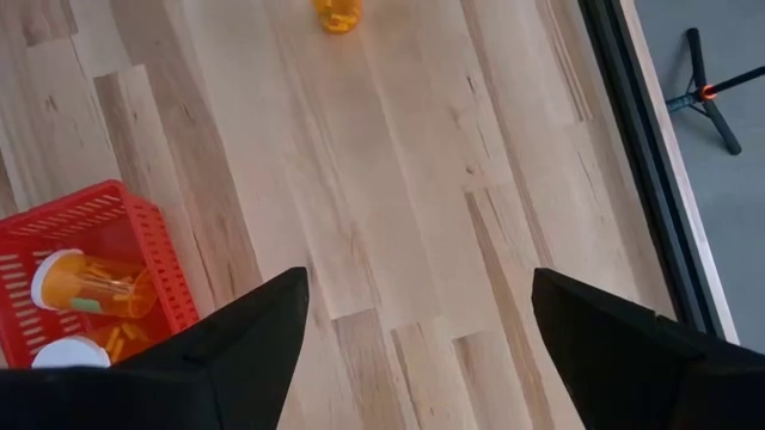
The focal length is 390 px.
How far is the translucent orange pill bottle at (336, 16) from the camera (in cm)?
31.4
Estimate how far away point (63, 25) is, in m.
0.319
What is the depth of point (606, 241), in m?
0.319
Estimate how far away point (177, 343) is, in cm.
6.4
